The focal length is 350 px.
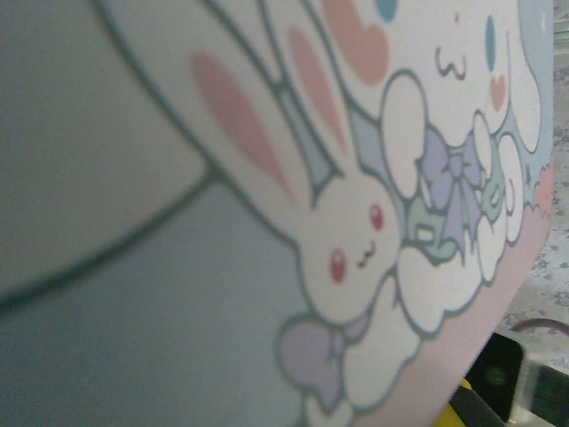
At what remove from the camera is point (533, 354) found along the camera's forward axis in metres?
0.162

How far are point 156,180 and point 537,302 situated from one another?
29.61 inches

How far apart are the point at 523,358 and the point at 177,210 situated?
7.55 inches

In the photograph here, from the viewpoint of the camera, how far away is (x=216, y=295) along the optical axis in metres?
0.032

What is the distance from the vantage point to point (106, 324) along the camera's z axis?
0.026 m

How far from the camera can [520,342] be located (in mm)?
166

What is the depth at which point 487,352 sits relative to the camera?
17.6cm

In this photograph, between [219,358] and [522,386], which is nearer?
[219,358]

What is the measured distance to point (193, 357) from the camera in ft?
0.099

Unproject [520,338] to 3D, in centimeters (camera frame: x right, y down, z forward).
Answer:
(11.5, 6.2, 17.1)

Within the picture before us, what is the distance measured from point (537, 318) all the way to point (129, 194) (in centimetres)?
75.3

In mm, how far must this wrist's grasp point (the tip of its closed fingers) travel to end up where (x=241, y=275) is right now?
67

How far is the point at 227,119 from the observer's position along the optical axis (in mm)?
33

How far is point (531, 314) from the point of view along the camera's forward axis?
2.006 ft

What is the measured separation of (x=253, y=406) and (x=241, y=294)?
0.011 m

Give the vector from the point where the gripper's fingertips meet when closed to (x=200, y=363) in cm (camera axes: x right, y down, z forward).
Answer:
(-0.9, -2.2, -6.3)

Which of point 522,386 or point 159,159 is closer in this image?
point 159,159

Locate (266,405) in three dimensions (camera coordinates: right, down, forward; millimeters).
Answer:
(-2, 19, 34)

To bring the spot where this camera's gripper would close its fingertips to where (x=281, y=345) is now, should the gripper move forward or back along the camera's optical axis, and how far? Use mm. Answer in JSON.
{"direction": "back", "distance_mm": 58}

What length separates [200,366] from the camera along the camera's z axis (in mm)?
30

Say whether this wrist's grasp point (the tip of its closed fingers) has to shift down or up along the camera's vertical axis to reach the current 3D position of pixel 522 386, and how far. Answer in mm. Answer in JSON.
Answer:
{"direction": "down", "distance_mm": 46}

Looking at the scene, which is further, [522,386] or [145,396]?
[522,386]

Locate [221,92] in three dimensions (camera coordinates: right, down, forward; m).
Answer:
(-0.006, -0.011, 0.033)
